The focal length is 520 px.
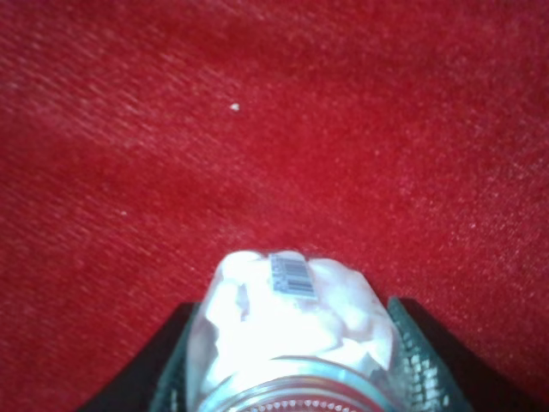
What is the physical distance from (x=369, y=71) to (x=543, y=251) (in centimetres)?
6.7

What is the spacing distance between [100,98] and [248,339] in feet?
0.286

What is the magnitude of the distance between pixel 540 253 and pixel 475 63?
0.054 meters

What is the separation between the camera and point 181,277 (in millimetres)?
150

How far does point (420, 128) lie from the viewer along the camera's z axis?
0.138 metres

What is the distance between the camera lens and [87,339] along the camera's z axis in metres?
0.156

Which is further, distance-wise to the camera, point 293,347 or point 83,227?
point 83,227

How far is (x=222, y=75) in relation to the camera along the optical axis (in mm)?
140

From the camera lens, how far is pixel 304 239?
0.145 meters

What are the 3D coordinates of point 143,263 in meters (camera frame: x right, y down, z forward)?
(-0.037, 0.016, 0.151)

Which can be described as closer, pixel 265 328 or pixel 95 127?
pixel 265 328

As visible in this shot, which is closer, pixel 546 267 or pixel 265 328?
pixel 265 328

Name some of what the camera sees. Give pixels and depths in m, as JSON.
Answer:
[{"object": "barcode label", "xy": [292, 273], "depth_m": 0.114}, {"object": "jar", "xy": [292, 313], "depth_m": 0.095}]

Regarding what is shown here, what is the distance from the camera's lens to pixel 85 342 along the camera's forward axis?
156 mm

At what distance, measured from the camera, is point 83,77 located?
0.472ft

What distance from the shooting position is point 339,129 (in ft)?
0.459

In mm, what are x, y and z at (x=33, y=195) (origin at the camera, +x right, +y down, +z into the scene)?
(-69, -4, 150)

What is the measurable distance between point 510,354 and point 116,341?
0.113 metres
